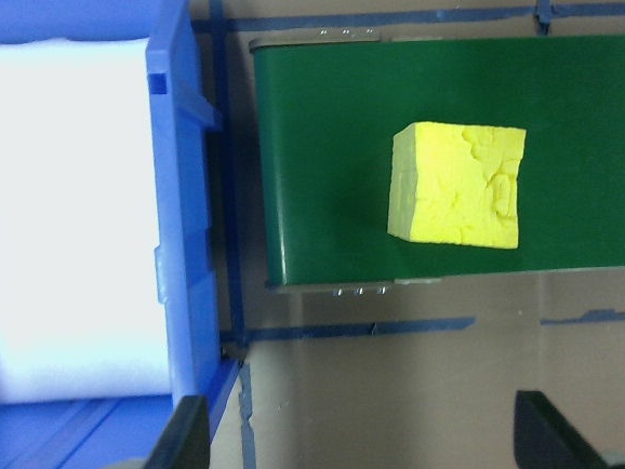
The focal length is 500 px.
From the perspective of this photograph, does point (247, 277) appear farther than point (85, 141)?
Yes

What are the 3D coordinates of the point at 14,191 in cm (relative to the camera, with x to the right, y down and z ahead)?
(-20.4, -2.9, 34.6)

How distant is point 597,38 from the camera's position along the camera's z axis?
29.9 cm

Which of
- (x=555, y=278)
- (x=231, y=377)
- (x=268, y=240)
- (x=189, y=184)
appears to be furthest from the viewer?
(x=555, y=278)

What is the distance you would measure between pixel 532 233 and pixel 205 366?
0.719 ft

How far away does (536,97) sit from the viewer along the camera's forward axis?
30.2 cm

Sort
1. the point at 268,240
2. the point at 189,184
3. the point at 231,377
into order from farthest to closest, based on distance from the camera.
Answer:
1. the point at 231,377
2. the point at 268,240
3. the point at 189,184

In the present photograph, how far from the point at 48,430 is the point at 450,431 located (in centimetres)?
28.9

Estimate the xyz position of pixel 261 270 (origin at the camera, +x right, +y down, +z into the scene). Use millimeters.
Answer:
(-39, 28, 385)

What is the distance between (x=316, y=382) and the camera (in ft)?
1.293

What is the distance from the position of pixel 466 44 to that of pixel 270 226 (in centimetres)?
16.2

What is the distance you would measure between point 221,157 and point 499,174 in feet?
0.667

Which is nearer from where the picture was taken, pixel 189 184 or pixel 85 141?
pixel 189 184

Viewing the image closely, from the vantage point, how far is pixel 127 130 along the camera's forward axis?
1.120 ft

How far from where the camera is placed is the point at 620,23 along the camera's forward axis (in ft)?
1.196

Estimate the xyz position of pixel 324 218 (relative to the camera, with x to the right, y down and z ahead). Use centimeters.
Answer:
(0.8, -1.0, 30.9)

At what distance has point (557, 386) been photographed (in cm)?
39.3

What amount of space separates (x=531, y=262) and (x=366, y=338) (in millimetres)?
139

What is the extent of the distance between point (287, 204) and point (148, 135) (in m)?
0.112

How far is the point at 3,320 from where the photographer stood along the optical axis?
0.353 metres

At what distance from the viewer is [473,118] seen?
30.3 centimetres

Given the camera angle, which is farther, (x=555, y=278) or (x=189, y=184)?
(x=555, y=278)

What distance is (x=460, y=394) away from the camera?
0.394m
